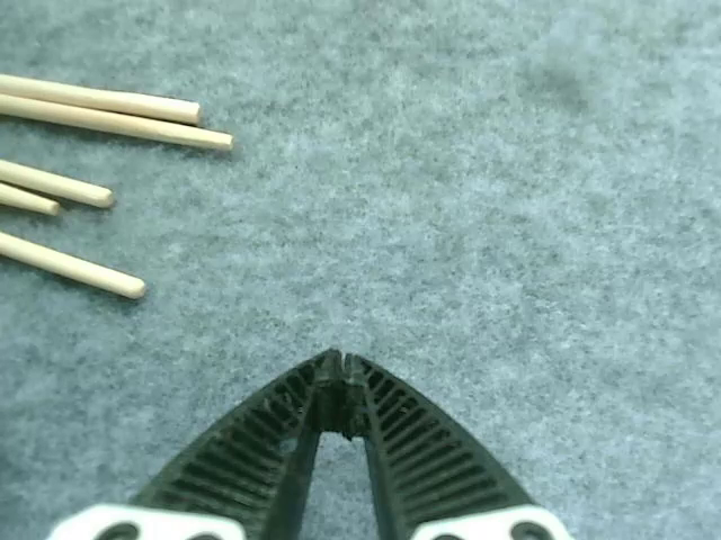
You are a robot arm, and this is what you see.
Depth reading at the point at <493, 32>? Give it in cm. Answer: 16.5 centimeters
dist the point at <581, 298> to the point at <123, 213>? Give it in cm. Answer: 13.4 centimeters
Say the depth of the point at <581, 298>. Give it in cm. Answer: 14.8 centimeters
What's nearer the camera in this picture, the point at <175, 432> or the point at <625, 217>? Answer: the point at <175, 432>
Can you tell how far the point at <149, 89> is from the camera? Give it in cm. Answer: 15.3 centimeters
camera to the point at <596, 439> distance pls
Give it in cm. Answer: 14.0 centimeters
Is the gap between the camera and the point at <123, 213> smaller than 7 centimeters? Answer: no
